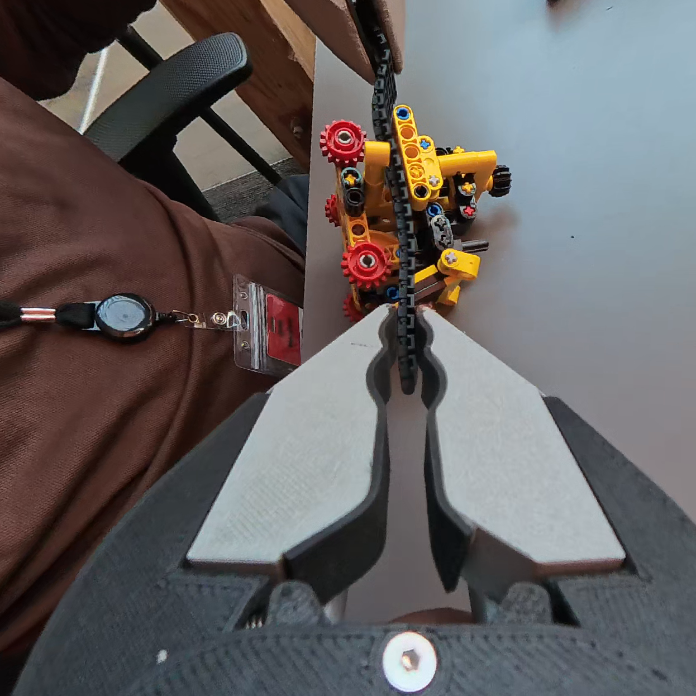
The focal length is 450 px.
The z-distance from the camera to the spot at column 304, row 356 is 9.2 inches.
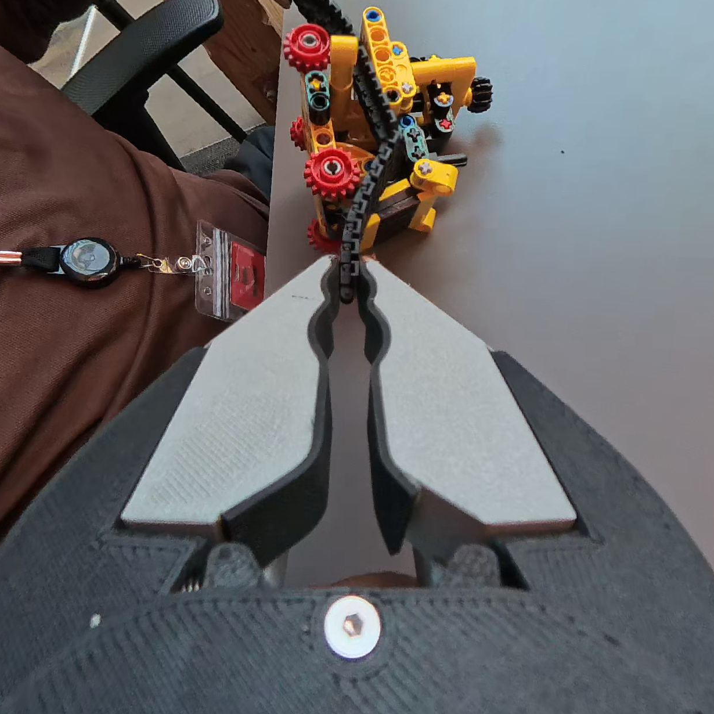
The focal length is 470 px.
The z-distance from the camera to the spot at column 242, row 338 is 3.9 inches.
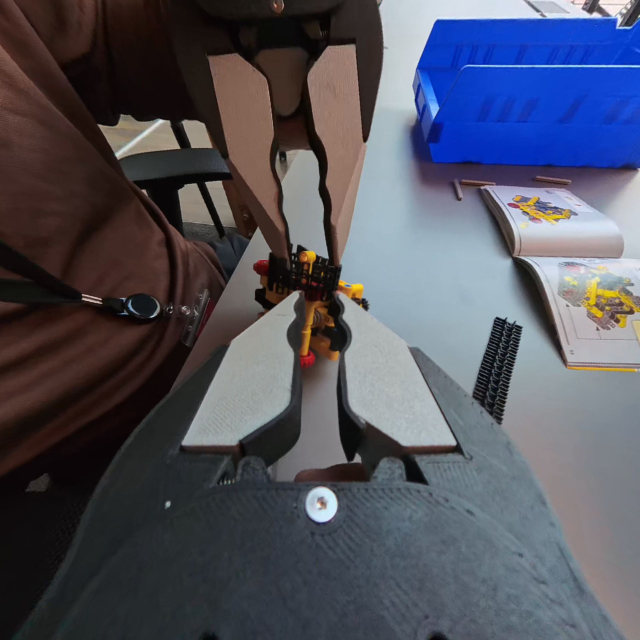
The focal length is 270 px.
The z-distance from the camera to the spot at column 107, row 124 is 12.3 inches.
